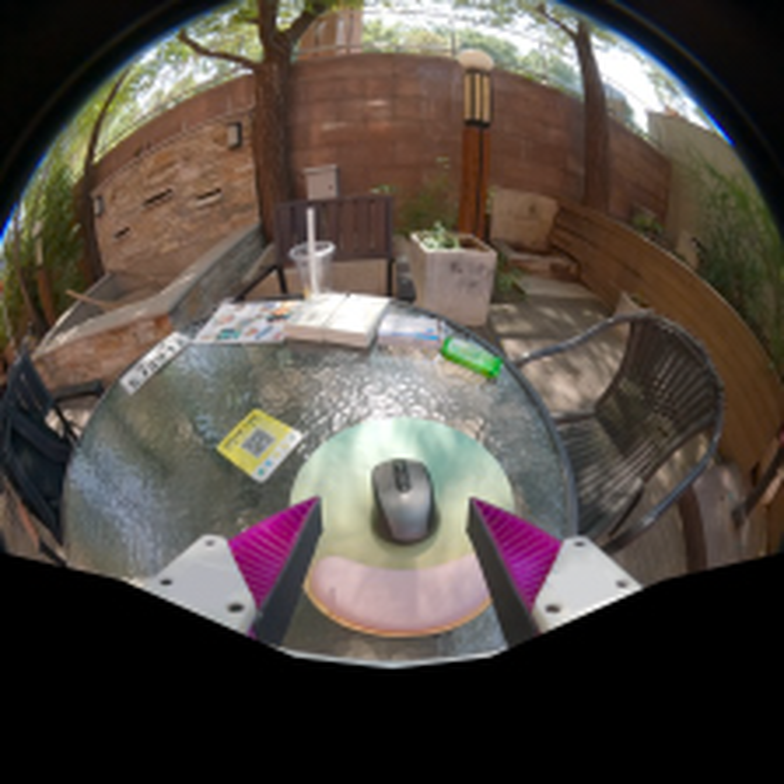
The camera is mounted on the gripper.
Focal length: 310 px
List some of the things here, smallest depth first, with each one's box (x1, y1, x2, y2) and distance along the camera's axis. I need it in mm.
gray computer mouse: [371, 458, 438, 542], 256 mm
round mouse pad: [290, 416, 514, 570], 319 mm
yellow QR code card: [217, 410, 301, 483], 346 mm
green plastic object: [441, 336, 504, 378], 458 mm
white book: [322, 294, 388, 346], 482 mm
white book: [378, 315, 441, 346], 484 mm
white book: [284, 294, 346, 343], 489 mm
clear plastic cup: [290, 242, 336, 298], 540 mm
white book: [196, 301, 298, 343], 550 mm
wooden bench: [238, 192, 396, 301], 1071 mm
white square planter: [410, 231, 497, 326], 1685 mm
white square planter: [612, 290, 651, 340], 1819 mm

